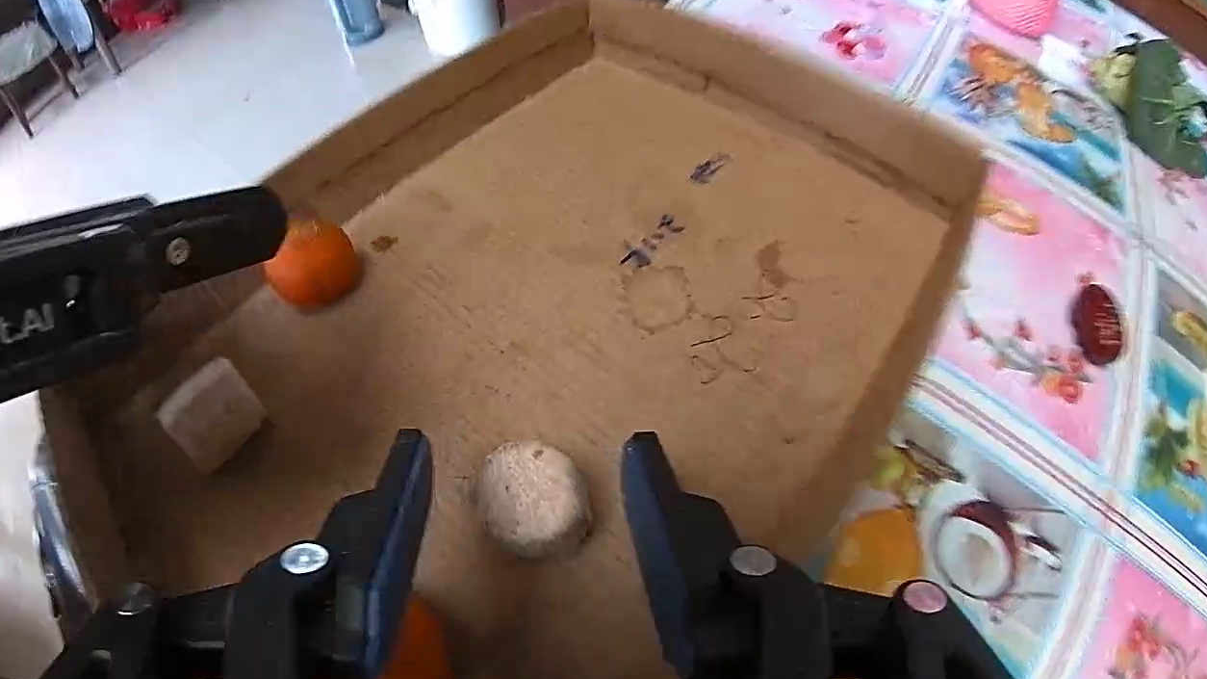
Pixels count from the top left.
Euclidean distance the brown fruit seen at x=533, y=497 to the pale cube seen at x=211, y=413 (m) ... 0.10
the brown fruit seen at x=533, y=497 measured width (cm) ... 3
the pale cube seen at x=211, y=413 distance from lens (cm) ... 16
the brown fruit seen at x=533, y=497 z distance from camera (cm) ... 13
